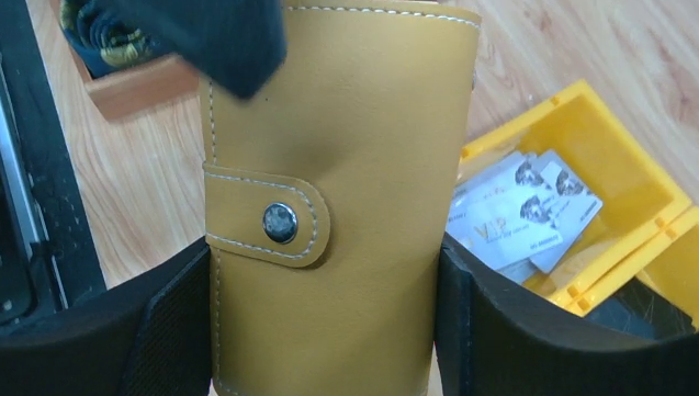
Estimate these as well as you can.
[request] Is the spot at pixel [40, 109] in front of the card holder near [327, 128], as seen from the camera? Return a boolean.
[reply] False
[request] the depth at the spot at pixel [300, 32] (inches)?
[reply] Around 4.1 in.
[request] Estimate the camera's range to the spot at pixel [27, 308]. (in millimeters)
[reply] Around 320 mm.
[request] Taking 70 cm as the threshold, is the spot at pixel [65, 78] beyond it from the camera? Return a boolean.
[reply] False
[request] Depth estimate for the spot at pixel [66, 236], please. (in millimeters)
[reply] Around 358 mm.
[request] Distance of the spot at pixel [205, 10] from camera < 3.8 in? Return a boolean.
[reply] True
